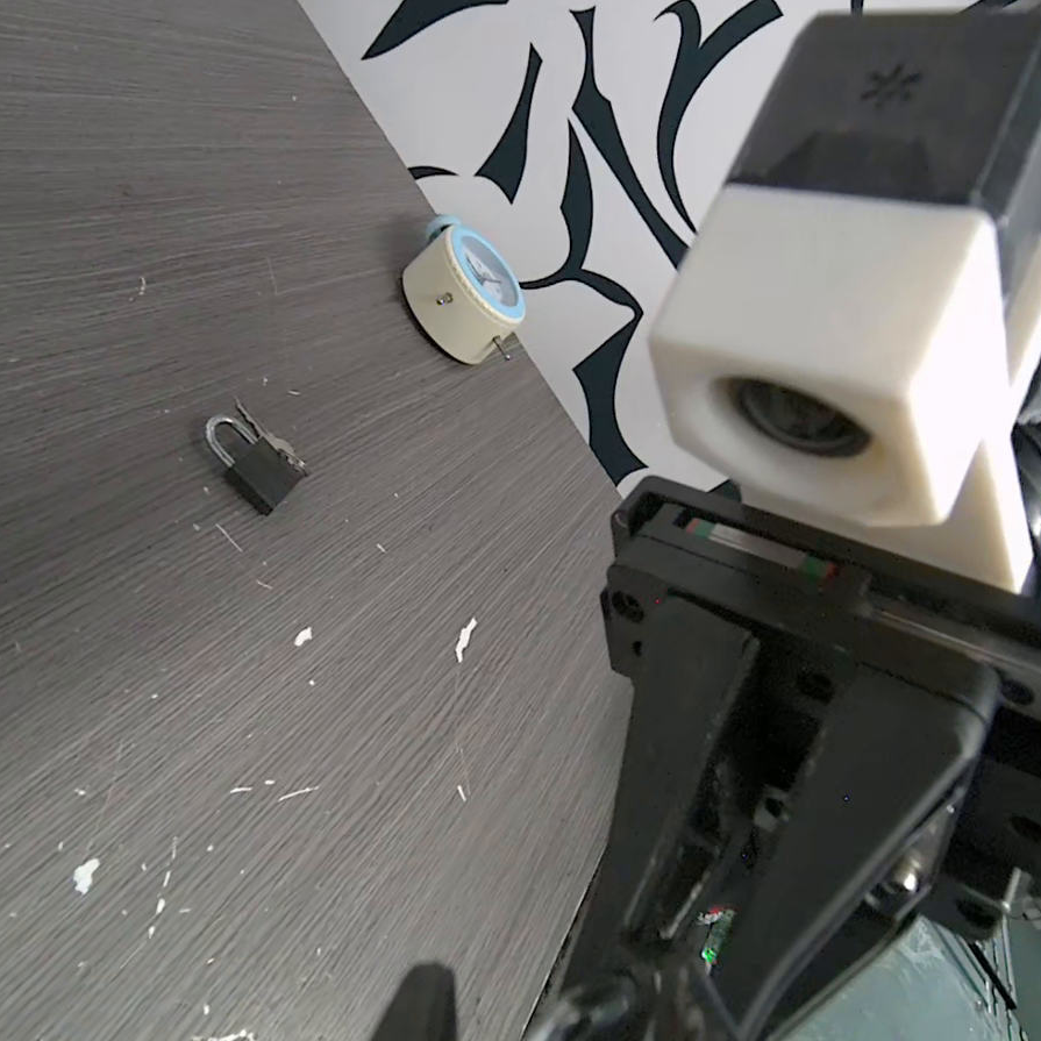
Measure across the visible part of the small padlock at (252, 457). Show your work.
Actual size ≈ 5.5 cm
Endpoints: (211, 418), (289, 492)
Apparent size = √((289 − 211)² + (492 − 418)²) = 108 px
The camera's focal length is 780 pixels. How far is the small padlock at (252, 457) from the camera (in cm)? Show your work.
Distance from the camera = focal length × actual size ÷ apparent size = 780 × 5.5 ÷ 108 = 39.7 cm
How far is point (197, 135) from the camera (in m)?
0.488
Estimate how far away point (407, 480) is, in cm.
49.8
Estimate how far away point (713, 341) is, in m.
0.082
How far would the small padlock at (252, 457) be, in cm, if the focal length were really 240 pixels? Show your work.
Distance from the camera = focal length × actual size ÷ apparent size = 240 × 5.5 ÷ 108 = 12.2 cm
